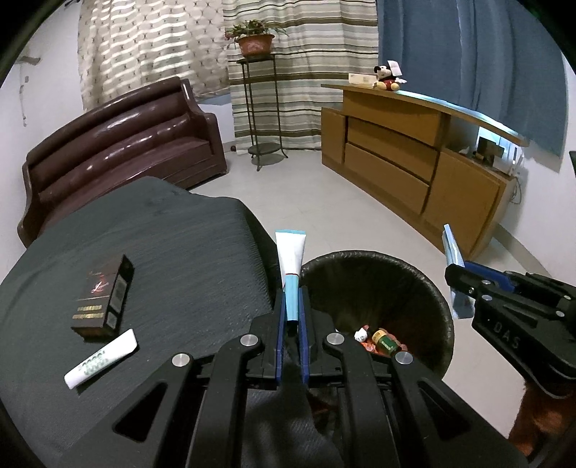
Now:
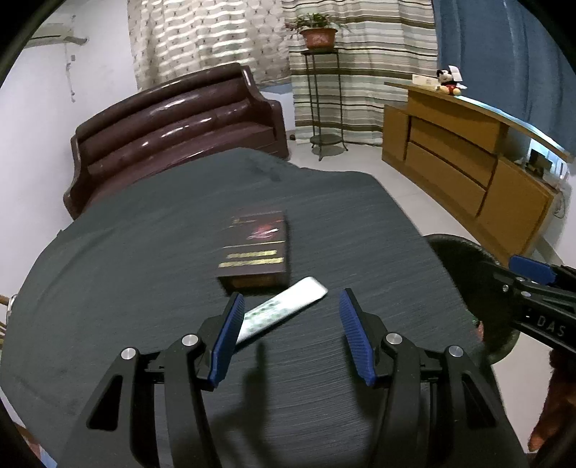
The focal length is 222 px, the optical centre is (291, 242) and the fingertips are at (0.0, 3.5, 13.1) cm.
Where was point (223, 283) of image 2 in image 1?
[76, 332]
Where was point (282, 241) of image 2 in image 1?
[108, 295]
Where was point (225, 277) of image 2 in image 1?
[74, 327]
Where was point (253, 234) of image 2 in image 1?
[95, 288]
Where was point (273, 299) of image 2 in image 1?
[102, 349]
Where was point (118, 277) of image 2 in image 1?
[35, 318]
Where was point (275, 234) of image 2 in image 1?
[106, 288]
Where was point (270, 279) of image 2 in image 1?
[100, 331]
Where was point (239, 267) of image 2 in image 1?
[81, 320]
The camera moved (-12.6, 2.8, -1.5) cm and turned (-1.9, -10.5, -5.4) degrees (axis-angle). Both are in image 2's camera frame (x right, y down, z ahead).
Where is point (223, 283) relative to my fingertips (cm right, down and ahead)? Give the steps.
In image 1: (76, 332)
Lens distortion: too large to triangulate
Estimated depth ≈ 16.9 cm
Right of the camera ≈ -5.4 cm
Down from the camera ≈ 3.3 cm
From the fingertips = (right, down, depth) − fingertips = (-5.4, 3.3, 16.9) − (0.0, 3.5, 13.1) = (-5.4, -0.2, 3.8) cm
Between the fingers? no
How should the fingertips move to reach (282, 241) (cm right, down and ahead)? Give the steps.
In image 1: (108, 295)
Lens distortion: too large to triangulate
Estimated depth ≈ 18.4 cm
Right of the camera = (x − centre x) × depth ÷ focal length = (282 − 291) × 18.4 ÷ 222 = -0.7 cm
Down from the camera = (y − centre y) × depth ÷ focal length = (241 − 242) × 18.4 ÷ 222 = -0.1 cm
From the fingertips = (right, down, depth) − fingertips = (-0.7, -0.1, 18.4) − (0.0, 3.5, 13.1) = (-0.7, -3.6, 5.3) cm
Between the fingers? no
